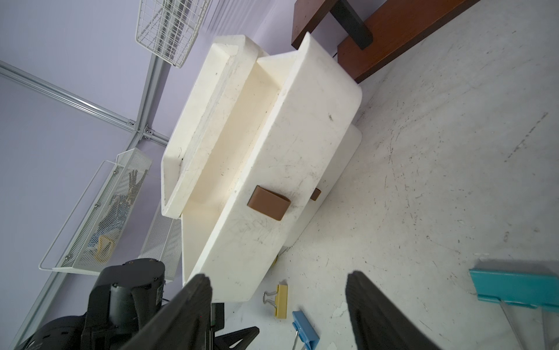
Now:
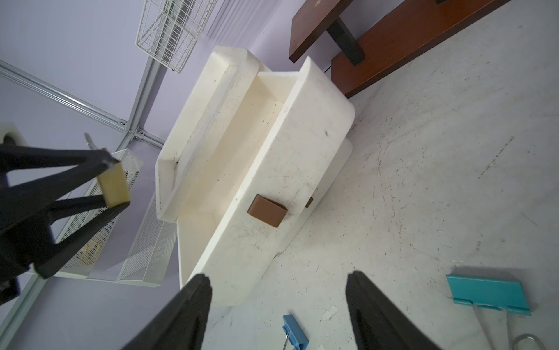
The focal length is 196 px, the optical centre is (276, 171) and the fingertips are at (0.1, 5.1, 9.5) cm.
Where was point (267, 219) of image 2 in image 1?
[268, 212]
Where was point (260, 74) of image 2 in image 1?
[259, 60]
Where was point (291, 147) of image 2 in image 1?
[292, 133]
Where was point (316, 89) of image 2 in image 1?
[317, 69]
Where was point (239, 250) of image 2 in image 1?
[241, 245]
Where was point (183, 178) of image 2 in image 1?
[186, 173]
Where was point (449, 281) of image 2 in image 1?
[473, 276]
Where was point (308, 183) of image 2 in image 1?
[312, 173]
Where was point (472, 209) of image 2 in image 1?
[498, 196]
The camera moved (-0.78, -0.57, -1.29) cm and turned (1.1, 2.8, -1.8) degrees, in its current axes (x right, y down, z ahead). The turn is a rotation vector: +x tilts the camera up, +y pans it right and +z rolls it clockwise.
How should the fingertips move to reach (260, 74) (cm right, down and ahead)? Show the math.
Match in image 1: (259, 60)
Lens distortion: small
With the camera's turn undone = (259, 60) rotated by (-1.1, -2.8, 1.8) degrees = (253, 64)
Disparity in y = 64 - 74 = -10 px
Pixels from centre = 64 - 171 = -107 px
Depth = (focal length * move down - pixels from centre * move ahead) / disparity = (196 * (-0.57) - (-107) * (-1.29)) / (-10) = (-111.72 - 138.03) / (-10) = -249.75 / (-10) = 25.0 cm
Right of the camera: about -2.1 cm
Down from the camera: about -11.6 cm
From the fingertips = (right, down, depth) - fingertips = (-2.1, -11.6, 25.0) - (0.1, 5.1, 9.5) = (-2.2, -16.7, 15.5) cm
Between the fingers? no
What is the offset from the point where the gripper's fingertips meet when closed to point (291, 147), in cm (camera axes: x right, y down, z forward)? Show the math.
Match in image 1: (292, 133)
Lens distortion: small, but non-square pixels can throw off triangulation
Depth: about 18.7 cm
Right of the camera: about 1.5 cm
Down from the camera: about -2.1 cm
From the fingertips = (right, down, depth) - fingertips = (1.5, -2.1, 18.7) - (0.1, 5.1, 9.5) = (1.4, -7.2, 9.2) cm
Between the fingers? no
